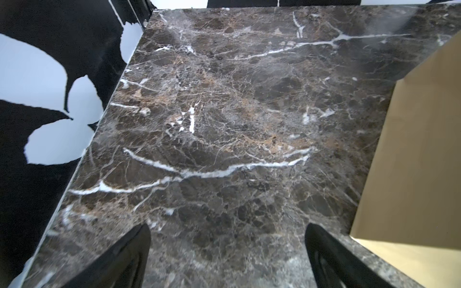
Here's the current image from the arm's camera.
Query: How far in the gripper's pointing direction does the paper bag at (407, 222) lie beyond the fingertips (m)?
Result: Approximately 0.010 m.
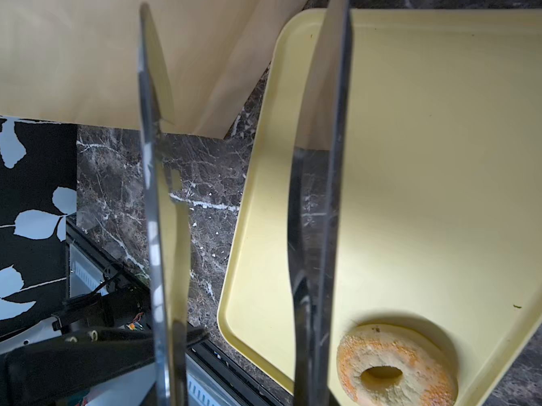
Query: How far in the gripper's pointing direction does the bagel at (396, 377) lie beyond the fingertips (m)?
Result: Approximately 0.103 m.
